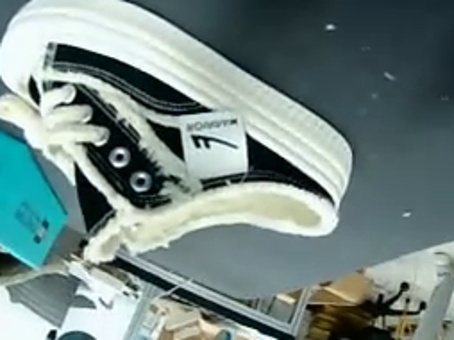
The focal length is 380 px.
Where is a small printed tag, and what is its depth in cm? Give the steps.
Location: (217, 133)
Edge pixels: (210, 113), (219, 176)
Span in the image = √((219 - 210)² + (176 - 113)²) = 64 px
Real span ≈ 3.4 cm
Distance from the camera = focal length · real span / span in the image = 380 · 3.4 / 64 = 20.2 cm
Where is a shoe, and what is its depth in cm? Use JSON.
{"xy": [174, 142], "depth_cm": 19.6}
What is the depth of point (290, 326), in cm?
151.4
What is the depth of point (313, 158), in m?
0.22
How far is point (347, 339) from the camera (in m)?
2.52
